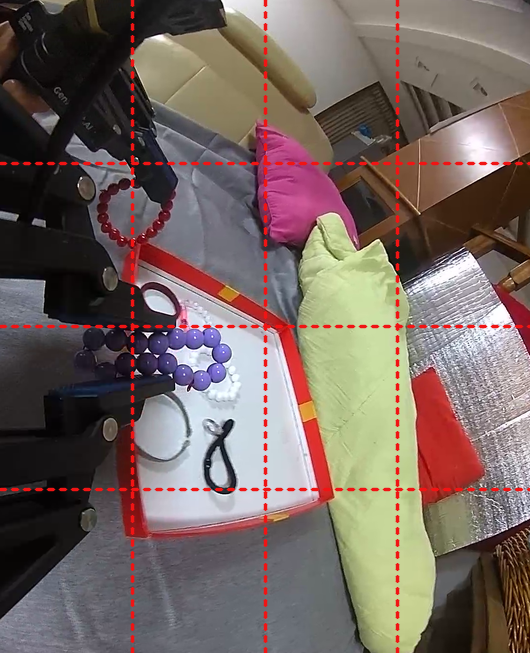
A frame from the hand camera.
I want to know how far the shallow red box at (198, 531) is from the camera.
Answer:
~16.5 cm
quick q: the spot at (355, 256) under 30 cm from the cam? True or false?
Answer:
false
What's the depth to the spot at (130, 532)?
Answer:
~14.1 cm
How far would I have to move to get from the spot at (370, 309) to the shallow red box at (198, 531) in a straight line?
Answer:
~44.9 cm
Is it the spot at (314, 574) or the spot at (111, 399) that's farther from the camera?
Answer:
the spot at (314, 574)
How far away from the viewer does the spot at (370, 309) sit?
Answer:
~50.8 cm
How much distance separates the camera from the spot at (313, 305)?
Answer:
~52.8 cm
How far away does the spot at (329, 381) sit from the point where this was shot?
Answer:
~45.8 cm
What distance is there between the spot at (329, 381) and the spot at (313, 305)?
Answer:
~14.2 cm
